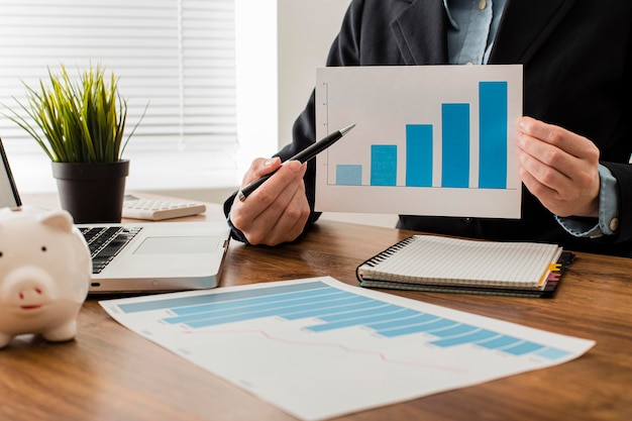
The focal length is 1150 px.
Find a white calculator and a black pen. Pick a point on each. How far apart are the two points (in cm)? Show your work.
White calculator: pixel (159, 208), depth ≈ 165.3 cm
Black pen: pixel (299, 158), depth ≈ 135.0 cm
Difference across the image ≈ 21.4 cm
Depth difference = 165.3 - 135.0 = 30.3 cm
Straight-line distance = √(difference across the image² + depth difference²) = √(21.4² + 30.3²) = 37.1 cm
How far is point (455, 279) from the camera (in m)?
1.158
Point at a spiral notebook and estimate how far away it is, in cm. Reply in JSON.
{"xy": [466, 268], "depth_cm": 121.1}
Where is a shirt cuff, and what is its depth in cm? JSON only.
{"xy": [604, 211], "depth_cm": 133.8}
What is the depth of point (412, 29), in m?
1.671
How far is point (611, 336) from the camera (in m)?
1.034
